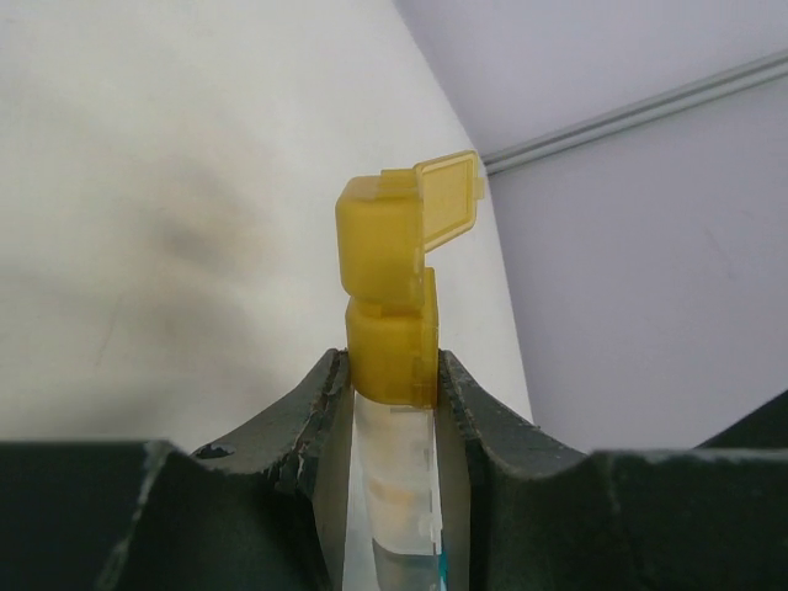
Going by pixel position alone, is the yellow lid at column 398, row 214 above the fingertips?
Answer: yes
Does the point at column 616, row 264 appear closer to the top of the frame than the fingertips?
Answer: yes
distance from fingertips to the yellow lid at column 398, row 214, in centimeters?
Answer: 6.0
